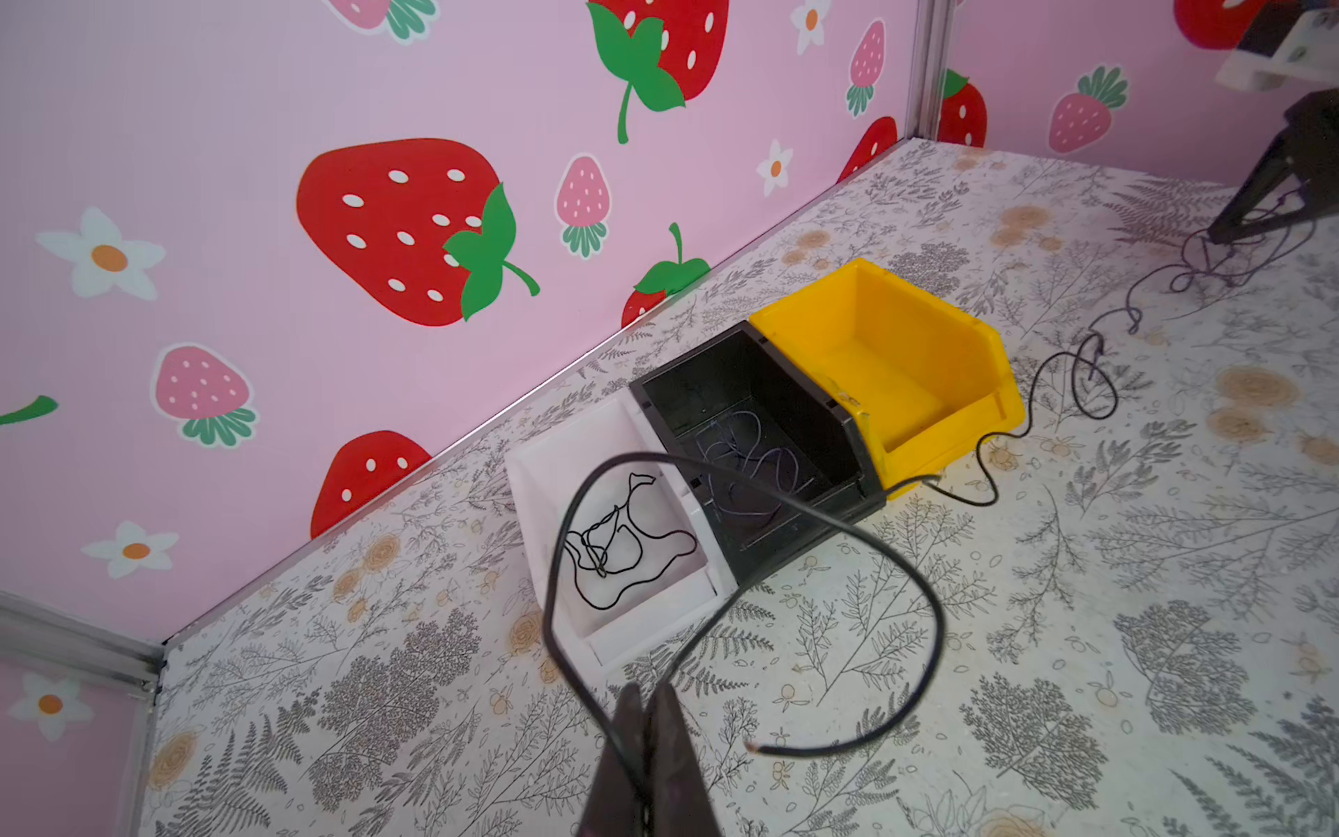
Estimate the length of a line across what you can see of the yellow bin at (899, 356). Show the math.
Real size: about 17.8 cm
Edge pixels: (830, 274), (972, 449)
Size in the image = sqrt((972 - 830)^2 + (449 - 274)^2) = 225 px
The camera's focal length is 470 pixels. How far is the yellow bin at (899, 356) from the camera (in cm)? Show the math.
Distance = focal length * real size / size in the image = 470 * 17.8 / 225 = 37.2 cm
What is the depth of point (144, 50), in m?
0.319
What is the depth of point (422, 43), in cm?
38.8
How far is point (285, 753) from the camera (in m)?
0.377
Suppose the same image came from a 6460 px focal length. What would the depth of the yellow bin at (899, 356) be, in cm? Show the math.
Distance = focal length * real size / size in the image = 6460 * 17.8 / 225 = 511.1 cm
